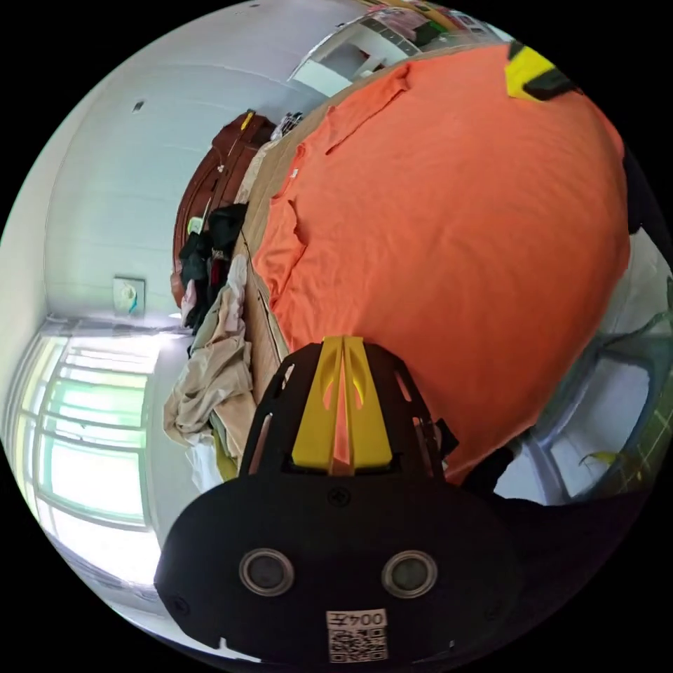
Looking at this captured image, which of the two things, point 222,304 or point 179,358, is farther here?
point 179,358

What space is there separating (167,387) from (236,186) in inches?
97.94

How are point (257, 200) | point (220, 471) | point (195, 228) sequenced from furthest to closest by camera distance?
point (195, 228) > point (257, 200) > point (220, 471)

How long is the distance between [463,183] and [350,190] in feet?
0.799

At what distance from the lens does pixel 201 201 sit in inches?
64.52

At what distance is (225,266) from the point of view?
68.87 inches

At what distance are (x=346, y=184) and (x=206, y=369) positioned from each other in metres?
0.727

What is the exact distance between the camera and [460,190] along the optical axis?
155 millimetres

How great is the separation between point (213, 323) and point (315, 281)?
650 millimetres

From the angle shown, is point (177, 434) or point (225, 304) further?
point (225, 304)

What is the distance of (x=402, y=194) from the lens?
22.8cm

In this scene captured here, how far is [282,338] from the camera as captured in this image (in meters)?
0.488

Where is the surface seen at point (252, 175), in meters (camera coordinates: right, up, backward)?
(-0.948, 1.794, -1.525)

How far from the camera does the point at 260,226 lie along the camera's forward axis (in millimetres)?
892

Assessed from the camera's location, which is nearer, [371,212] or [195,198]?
[371,212]

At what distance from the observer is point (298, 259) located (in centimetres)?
45.8

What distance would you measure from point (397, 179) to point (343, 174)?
188 millimetres

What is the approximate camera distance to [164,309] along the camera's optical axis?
93.04 inches

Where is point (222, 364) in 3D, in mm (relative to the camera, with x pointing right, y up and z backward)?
(-438, -74, -657)

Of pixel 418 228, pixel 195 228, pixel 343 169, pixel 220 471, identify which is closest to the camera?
pixel 418 228

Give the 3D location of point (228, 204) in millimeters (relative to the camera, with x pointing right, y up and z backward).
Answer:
(-1271, 1586, -1703)

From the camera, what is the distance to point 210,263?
160.7 centimetres

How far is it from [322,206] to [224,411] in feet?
2.297
